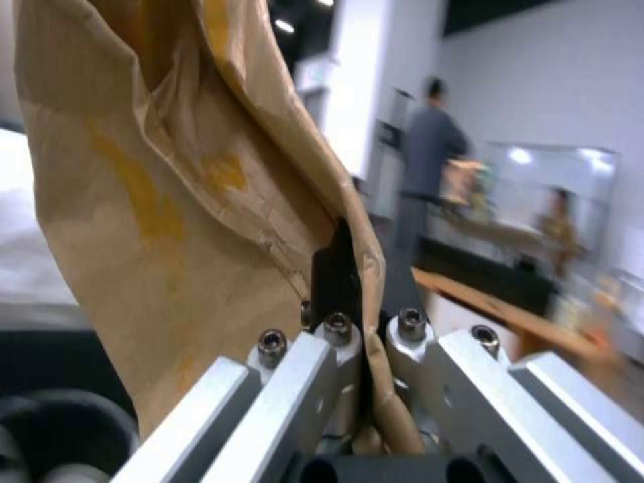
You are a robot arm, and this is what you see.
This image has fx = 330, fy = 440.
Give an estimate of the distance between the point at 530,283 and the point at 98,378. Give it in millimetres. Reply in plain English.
The vector from the point at 530,283 to the point at 98,378 has a length of 1887mm.

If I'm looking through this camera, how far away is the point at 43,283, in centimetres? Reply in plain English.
The camera is separated from the point at 43,283 by 60.1cm.

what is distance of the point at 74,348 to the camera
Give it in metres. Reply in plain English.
The point at 74,348 appears at a camera distance of 0.659m.

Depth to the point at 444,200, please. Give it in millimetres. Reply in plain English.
In camera coordinates, the point at 444,200 has a depth of 2833mm.

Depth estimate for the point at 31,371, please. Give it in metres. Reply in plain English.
The point at 31,371 appears at a camera distance of 0.633m.

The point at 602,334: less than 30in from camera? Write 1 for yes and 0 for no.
0

